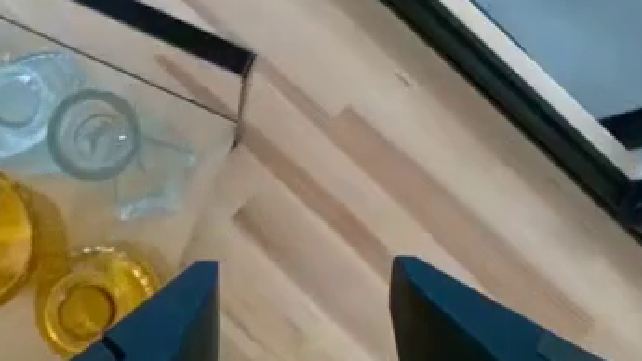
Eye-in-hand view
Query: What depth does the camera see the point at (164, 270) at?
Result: 13.9 in
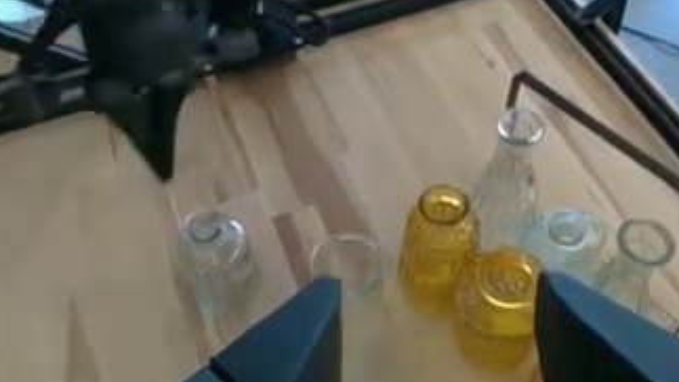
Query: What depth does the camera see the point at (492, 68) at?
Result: 30.4 in
